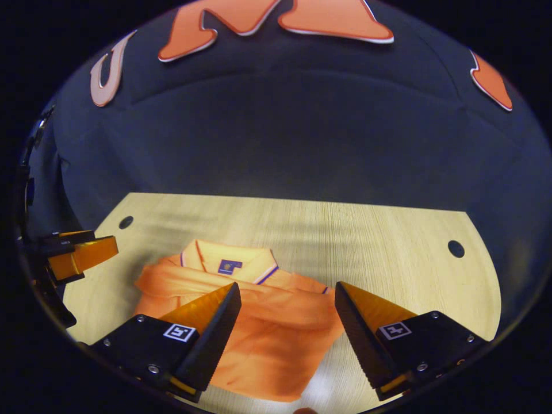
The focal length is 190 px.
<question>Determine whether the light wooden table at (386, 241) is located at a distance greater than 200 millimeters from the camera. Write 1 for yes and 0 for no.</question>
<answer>1</answer>
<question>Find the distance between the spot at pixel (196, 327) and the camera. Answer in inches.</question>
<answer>I'd say 2.9 inches.</answer>
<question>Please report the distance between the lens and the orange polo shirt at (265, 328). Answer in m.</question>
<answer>That's 0.201 meters.</answer>
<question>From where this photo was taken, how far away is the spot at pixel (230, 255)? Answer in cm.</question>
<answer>30.7 centimeters or so.</answer>
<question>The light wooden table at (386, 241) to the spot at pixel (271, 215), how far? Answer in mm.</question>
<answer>~243 millimeters</answer>
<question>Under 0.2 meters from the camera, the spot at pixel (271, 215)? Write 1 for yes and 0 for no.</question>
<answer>0</answer>
